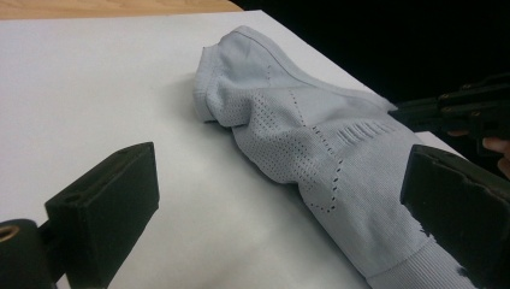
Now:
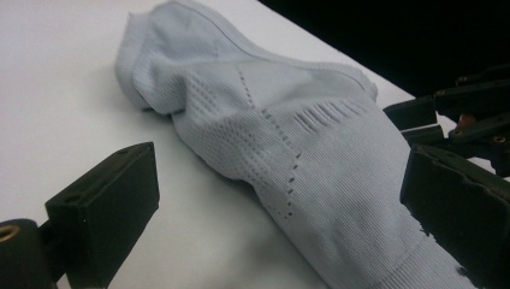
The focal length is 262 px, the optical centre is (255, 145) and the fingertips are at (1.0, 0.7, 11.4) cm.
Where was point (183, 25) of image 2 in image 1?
[244, 53]
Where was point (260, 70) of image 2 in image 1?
[308, 96]
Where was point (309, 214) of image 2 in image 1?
[349, 206]
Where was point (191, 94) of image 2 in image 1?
[257, 113]
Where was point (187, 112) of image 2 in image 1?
[250, 127]
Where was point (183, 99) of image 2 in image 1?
[247, 116]
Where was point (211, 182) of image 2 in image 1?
[259, 185]
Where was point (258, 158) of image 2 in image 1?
[308, 163]
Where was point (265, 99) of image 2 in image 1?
[312, 119]
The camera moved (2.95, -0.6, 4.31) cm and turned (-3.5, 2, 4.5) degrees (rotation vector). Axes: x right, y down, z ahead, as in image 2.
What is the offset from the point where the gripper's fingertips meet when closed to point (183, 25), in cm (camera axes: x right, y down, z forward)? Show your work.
Same point in image 1: (244, 53)
Lens distortion: small
Without the rotation = (244, 53) rotated by (3.5, -2, -4.5) degrees = (226, 36)
Shift in x = 226 - 183 = 43 px
Pixels from centre = 226 - 255 = -29 px
Depth = (focal length * move right - pixels from centre * move ahead) / shift = (262 * 2.95 - (-29) * 4.31) / 43 = (772.9 - (-124.99)) / 43 = 897.89 / 43 = 20.9 cm
Right of the camera = (x - centre x) * depth / focal length = (183 - 255) * 20.9 / 262 = -5.7 cm
Down from the camera = (y - centre y) * depth / focal length = (25 - 145) * 20.9 / 262 = -9.6 cm
From the fingertips = (right, down, depth) - fingertips = (-5.7, -9.6, 20.9) - (1.0, 0.7, 11.4) = (-6.7, -10.3, 9.5) cm
Between the fingers? no
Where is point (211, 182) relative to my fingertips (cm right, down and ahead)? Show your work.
Same point in image 1: (259, 185)
Lens distortion: small
Without the rotation = (259, 185) rotated by (3.5, -2, -4.5) degrees = (252, 169)
Shift in x = 252 - 211 = 41 px
Pixels from centre = 252 - 255 = -3 px
Depth = (focal length * move right - pixels from centre * move ahead) / shift = (262 * 2.95 - (-3) * 4.31) / 41 = (772.9 - (-12.93)) / 41 = 785.83 / 41 = 19.2 cm
Right of the camera = (x - centre x) * depth / focal length = (211 - 255) * 19.2 / 262 = -3.2 cm
Down from the camera = (y - centre y) * depth / focal length = (182 - 145) * 19.2 / 262 = 2.7 cm
From the fingertips = (right, down, depth) - fingertips = (-3.2, 2.7, 19.2) - (1.0, 0.7, 11.4) = (-4.2, 2.0, 7.8) cm
Between the fingers? no
